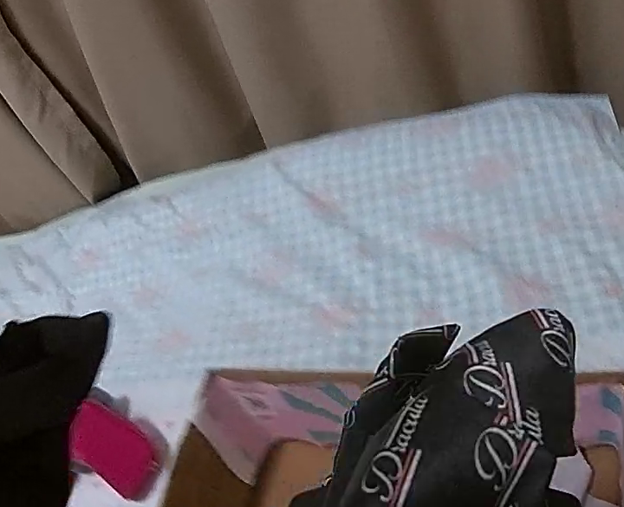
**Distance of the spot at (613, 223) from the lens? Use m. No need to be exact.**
0.46 metres.

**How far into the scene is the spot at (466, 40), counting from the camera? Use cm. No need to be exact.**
71 centimetres.

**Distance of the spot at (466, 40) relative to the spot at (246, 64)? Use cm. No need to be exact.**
33 centimetres.

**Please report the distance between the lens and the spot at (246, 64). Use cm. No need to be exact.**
79 centimetres.

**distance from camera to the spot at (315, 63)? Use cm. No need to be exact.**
77 centimetres.

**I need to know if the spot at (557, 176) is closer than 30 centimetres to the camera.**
No.

